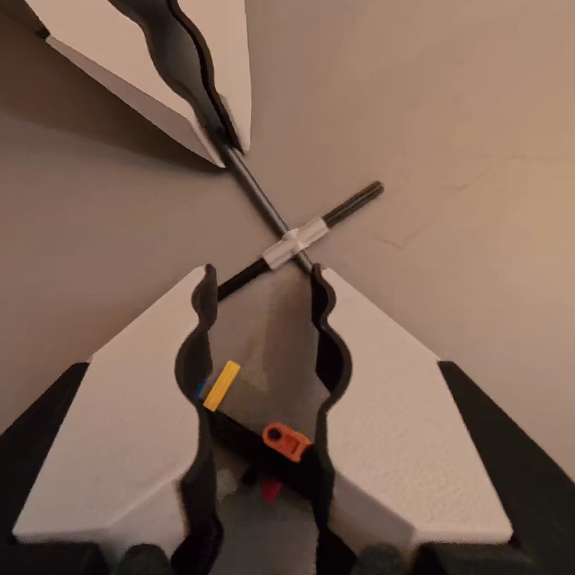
Give me the direct distance from point (512, 126) to point (4, 209). [m] Number only.

0.193

how far behind point (362, 439), depth-wise, is point (427, 140) (m)? Number only.

0.088

Judging from the image, how far is point (232, 92) from point (57, 309) (m)? Number only.

0.103

Where along the depth axis is point (4, 209), counting from the camera (m)? Number only.

0.179

Depth to point (512, 126), please. [m] Number only.

0.162

